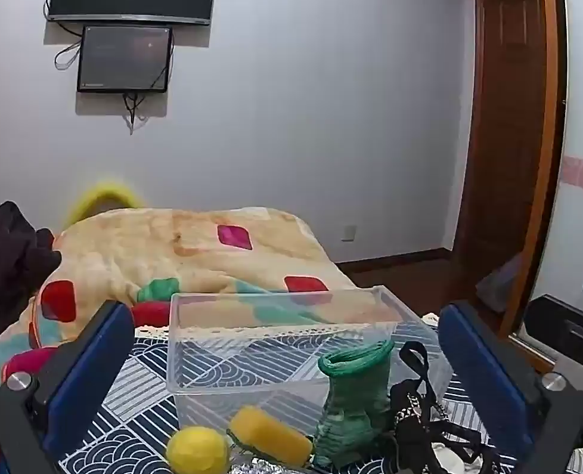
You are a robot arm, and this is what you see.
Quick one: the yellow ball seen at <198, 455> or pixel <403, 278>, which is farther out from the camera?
pixel <403, 278>
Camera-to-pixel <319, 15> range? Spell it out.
one hundred fifty-nine centimetres
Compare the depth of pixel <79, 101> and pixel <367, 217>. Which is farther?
pixel <367, 217>
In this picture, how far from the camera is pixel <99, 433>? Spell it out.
twenty-five centimetres
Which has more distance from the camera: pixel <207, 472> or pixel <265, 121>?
pixel <265, 121>
